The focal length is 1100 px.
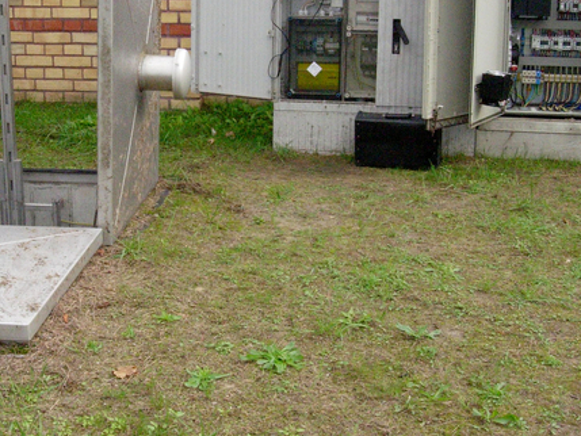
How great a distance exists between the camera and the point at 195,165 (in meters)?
7.31

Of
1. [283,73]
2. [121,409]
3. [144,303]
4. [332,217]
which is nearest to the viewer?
[121,409]

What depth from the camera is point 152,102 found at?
20.7ft

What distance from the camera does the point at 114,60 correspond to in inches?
208

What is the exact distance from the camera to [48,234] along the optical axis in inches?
212

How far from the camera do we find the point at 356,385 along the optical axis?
4174 mm

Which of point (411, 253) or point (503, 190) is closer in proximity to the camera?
point (411, 253)

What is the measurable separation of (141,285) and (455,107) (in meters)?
2.92

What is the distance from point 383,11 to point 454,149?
3.53 ft

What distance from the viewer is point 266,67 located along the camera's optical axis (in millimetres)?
7570

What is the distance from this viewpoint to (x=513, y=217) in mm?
6277

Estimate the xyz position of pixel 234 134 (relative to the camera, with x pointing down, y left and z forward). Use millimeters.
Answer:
(-620, 413, 8164)

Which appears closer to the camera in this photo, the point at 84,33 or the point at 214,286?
the point at 214,286

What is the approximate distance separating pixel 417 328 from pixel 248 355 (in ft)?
2.54

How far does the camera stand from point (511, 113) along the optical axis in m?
7.65

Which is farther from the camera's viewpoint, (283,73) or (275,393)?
(283,73)

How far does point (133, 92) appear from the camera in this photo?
5762 millimetres

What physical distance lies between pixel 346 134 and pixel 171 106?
68.4 inches

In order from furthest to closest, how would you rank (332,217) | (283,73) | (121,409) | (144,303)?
1. (283,73)
2. (332,217)
3. (144,303)
4. (121,409)

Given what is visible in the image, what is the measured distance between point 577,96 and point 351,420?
14.6 ft

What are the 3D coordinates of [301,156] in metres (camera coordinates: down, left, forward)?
(-0.43, -0.07, 7.64)

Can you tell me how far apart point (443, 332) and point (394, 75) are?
303 cm

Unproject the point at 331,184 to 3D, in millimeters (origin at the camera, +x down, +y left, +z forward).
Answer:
(-209, -254, 6943)
